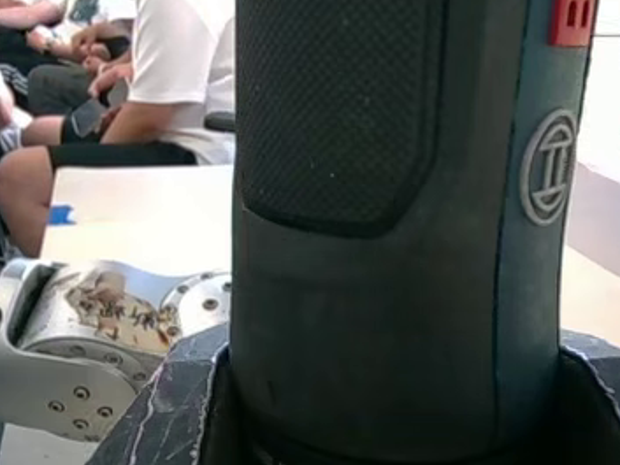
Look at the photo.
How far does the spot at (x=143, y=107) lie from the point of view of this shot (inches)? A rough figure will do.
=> 54 in.
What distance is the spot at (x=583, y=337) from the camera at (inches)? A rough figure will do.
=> 3 in.
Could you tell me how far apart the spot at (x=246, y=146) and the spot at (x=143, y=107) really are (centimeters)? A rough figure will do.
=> 136 cm.
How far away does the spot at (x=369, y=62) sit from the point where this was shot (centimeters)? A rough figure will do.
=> 6 cm.
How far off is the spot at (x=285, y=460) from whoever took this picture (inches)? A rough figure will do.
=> 3 in.
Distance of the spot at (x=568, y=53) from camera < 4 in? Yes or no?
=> Yes.
